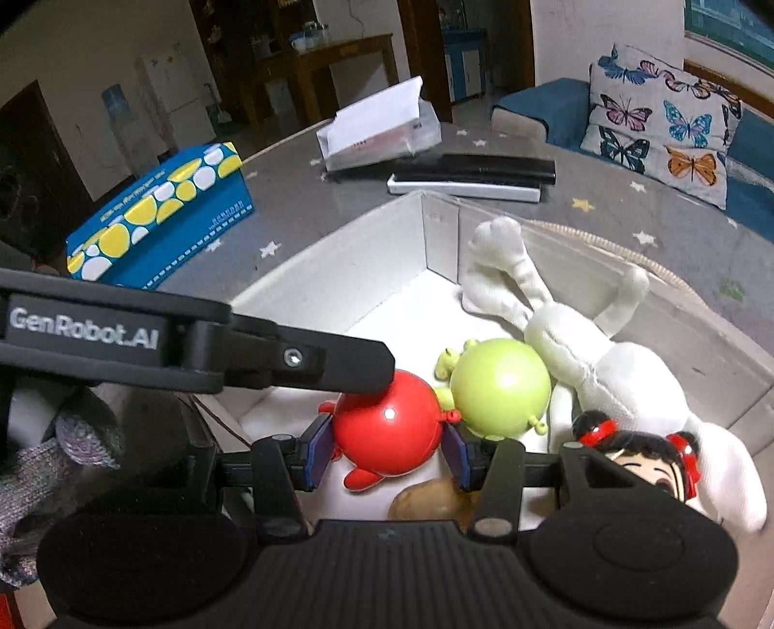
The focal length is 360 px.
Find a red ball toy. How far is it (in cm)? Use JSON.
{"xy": [388, 433], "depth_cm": 12.6}
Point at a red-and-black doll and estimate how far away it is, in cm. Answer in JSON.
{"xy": [667, 461], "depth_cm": 10.3}
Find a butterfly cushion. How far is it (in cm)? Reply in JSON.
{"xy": [659, 116], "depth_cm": 84.8}
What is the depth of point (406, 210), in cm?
22.7
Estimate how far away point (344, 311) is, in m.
0.238
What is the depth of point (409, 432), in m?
0.127
